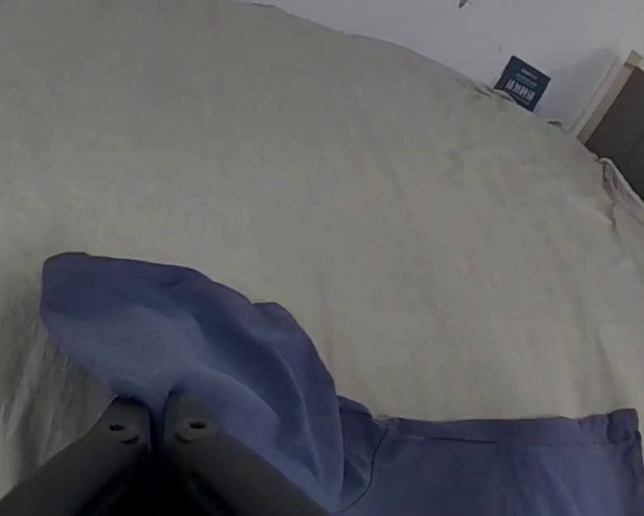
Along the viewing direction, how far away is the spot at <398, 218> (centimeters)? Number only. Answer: 47.7
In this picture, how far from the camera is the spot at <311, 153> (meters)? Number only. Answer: 0.479
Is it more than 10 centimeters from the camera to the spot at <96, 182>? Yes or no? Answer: yes
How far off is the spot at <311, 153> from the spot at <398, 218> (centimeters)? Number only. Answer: 11.2
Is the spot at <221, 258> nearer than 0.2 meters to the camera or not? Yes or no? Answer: no
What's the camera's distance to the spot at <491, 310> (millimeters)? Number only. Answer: 461
